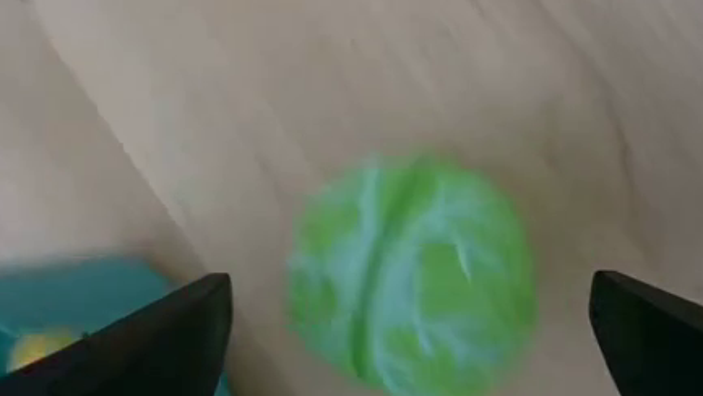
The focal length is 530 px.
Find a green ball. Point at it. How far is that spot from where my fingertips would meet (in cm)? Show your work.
Where the fingertips would meet: pixel (410, 293), depth ≈ 10.9 cm
Green ball: pixel (413, 309), depth ≈ 9.4 cm
Forward = object depth - fingertip depth = 9.4 - 10.9 = -1.5 cm
Right of the fingertips ≈ -0.1 cm
Down from the fingertips ≈ 0.0 cm
Straight-line distance = √(forward² + right² + down²) = √((-1.5)² + (-0.1)² + 0.0²) = 1.5 cm
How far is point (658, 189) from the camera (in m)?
0.114
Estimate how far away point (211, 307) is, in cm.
9.3
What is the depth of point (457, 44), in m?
0.123
